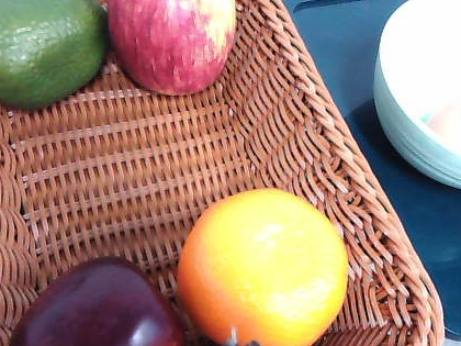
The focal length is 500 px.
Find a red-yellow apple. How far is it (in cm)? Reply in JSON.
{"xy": [171, 21], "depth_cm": 25.3}
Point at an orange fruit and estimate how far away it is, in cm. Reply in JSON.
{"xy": [265, 265], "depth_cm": 20.6}
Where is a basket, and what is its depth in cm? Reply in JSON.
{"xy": [111, 171], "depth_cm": 28.0}
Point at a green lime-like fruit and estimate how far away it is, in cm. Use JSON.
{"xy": [35, 45], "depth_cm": 25.1}
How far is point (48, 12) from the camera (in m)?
0.255
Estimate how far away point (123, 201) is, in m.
0.274
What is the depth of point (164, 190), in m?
0.281
